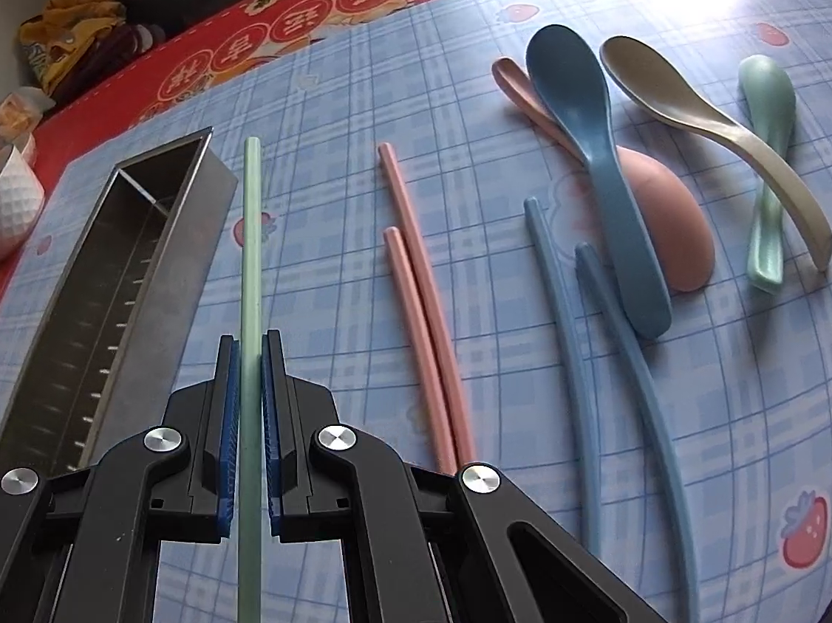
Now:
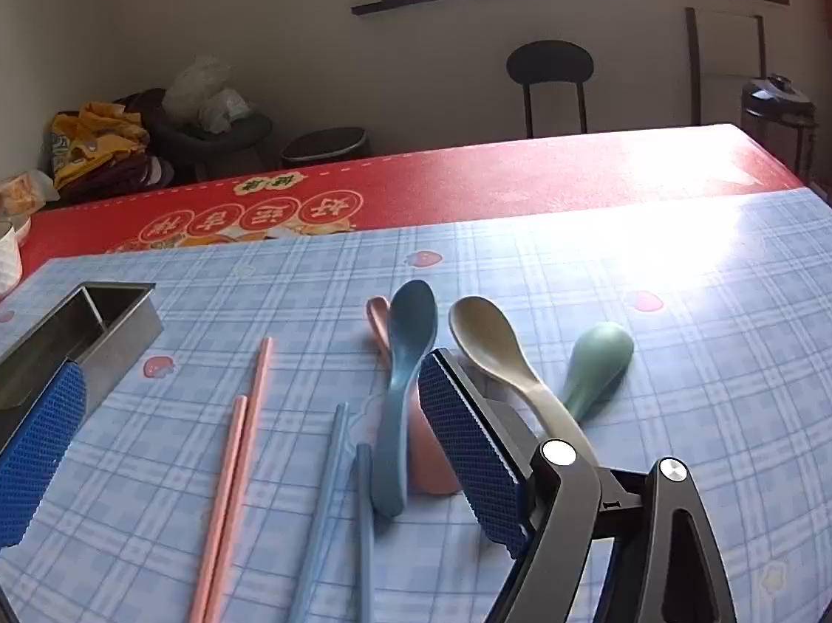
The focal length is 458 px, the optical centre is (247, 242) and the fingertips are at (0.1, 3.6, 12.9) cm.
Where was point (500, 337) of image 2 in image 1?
[669, 81]
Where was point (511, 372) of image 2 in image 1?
[702, 119]
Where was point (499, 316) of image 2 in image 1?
[656, 56]
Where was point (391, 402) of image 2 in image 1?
[602, 179]
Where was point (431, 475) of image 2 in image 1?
[683, 265]
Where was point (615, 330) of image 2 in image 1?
[769, 63]
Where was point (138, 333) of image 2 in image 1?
[210, 196]
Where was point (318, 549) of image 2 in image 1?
[589, 409]
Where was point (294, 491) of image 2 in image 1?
[520, 337]
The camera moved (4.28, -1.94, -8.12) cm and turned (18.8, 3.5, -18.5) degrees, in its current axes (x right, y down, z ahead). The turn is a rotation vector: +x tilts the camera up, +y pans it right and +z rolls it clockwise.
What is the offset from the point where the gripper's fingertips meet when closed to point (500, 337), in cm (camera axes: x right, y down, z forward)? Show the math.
Same point in image 1: (669, 81)
Lens distortion: too large to triangulate
Depth by eye ≈ 22.9 cm
Right of the camera ≈ 14.5 cm
Down from the camera ≈ 5.4 cm
From the fingertips = (right, down, depth) - fingertips = (14.5, 5.4, 22.9) - (0.1, 3.6, 12.9) = (14.4, 1.8, 10.0) cm
Would closing now pinch that exact spot? no
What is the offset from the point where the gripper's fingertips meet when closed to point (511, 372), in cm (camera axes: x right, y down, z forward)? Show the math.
Same point in image 1: (702, 119)
Lens distortion: too large to triangulate
Depth by eye ≈ 20.3 cm
Right of the camera ≈ 13.8 cm
Down from the camera ≈ 6.8 cm
From the fingertips = (right, down, depth) - fingertips = (13.8, 6.8, 20.3) - (0.1, 3.6, 12.9) = (13.7, 3.2, 7.4) cm
Would closing now pinch that exact spot? no
